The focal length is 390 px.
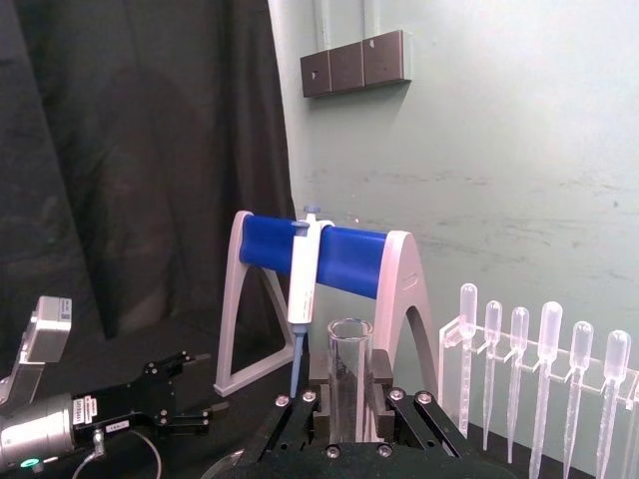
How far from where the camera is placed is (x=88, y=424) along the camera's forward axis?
0.385 meters

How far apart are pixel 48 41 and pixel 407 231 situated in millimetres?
747

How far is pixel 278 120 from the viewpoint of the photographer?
3.134ft

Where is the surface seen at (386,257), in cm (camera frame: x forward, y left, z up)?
(39.3, -6.8, -1.8)

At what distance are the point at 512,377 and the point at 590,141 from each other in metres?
0.436

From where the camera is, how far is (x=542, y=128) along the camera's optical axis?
0.630 metres

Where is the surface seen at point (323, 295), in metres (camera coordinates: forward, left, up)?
(1.070, -0.014, -0.151)

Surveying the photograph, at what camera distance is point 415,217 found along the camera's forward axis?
32.40 inches

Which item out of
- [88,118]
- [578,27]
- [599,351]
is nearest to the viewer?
[578,27]

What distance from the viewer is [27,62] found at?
639 mm

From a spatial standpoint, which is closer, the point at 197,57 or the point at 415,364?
the point at 197,57

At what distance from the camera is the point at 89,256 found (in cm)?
76.1

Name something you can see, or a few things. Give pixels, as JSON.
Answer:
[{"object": "test tube", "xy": [350, 368]}]

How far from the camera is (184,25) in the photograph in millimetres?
807

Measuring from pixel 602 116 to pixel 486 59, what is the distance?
0.202 m

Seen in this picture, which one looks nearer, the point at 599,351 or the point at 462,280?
the point at 599,351

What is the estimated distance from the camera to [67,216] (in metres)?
0.719

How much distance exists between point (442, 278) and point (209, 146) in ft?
1.939
